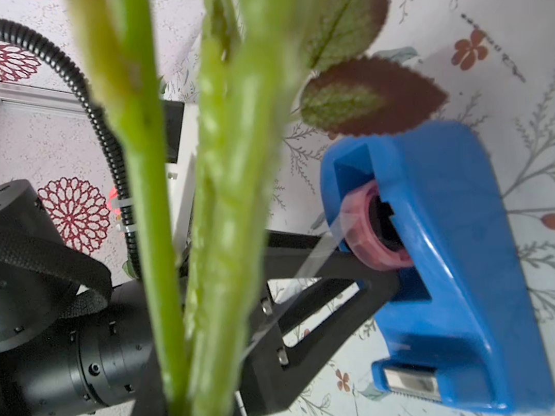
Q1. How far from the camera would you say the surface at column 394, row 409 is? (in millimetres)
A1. It's roughly 225 millimetres from the lens.

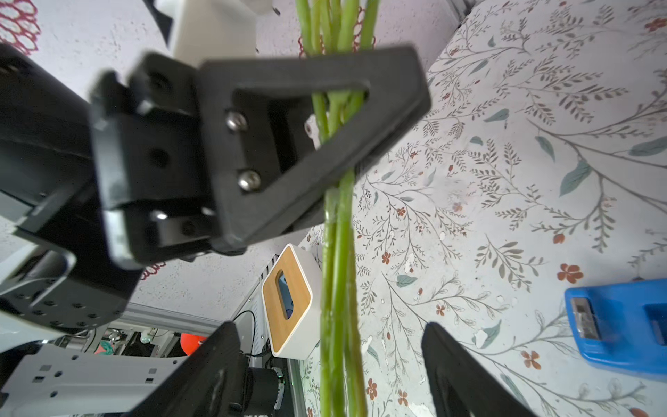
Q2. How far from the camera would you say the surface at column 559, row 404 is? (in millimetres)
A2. It's roughly 184 millimetres from the lens.

